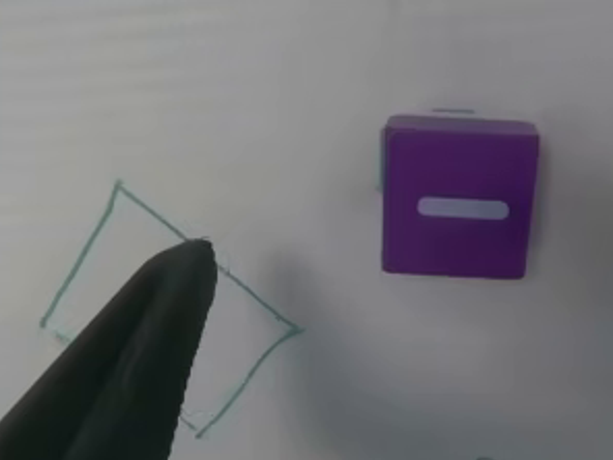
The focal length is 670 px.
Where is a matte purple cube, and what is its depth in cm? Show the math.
Location: (460, 224)
Edges: (384, 193), (533, 201)
Span in the image = sqrt((533 - 384)^2 + (201 - 193)^2) = 149 px
Real span ≈ 2.9 cm
Distance from the camera = focal length * real span / span in the image = 670 * 2.9 / 149 = 13.0 cm
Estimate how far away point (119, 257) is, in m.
0.157
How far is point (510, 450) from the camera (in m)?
0.175
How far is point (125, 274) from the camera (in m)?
0.159
